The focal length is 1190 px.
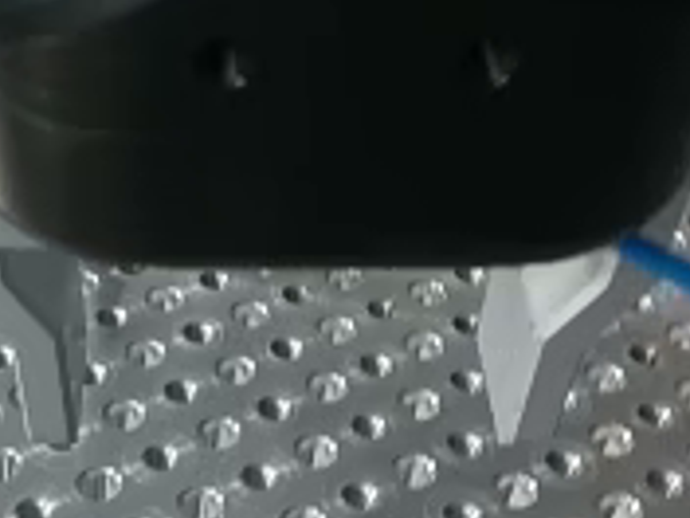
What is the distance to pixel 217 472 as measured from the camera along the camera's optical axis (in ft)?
0.756

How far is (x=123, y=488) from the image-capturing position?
0.732 ft

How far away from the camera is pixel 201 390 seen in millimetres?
249

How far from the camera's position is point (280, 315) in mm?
274

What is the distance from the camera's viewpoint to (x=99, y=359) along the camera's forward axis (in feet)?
0.826

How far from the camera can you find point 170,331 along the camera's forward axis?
26.2 centimetres

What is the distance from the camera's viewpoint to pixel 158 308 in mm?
269

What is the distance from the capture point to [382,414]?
0.252m

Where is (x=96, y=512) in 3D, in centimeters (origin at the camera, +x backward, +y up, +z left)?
(-21.7, -4.7, 4.6)

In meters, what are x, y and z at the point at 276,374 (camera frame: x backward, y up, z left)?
(-0.256, -0.025, 0.015)

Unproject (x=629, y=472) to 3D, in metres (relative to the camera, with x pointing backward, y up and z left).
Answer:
(-0.249, -0.044, -0.057)

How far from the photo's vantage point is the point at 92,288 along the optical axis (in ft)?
0.889

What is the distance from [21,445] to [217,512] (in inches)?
1.63
